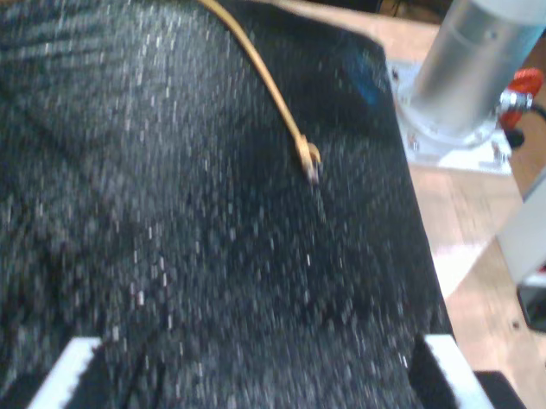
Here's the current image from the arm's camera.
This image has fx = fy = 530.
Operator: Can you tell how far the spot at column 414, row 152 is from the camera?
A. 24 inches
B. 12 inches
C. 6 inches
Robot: A
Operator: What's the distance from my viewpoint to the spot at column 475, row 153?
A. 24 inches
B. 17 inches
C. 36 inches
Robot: A
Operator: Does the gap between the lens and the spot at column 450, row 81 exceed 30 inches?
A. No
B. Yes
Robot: A
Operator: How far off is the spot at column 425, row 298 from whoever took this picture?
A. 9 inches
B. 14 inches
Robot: B
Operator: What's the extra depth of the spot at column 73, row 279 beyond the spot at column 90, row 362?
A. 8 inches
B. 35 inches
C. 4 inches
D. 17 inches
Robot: A
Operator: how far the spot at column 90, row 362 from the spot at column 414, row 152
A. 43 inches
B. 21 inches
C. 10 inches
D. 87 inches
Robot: B
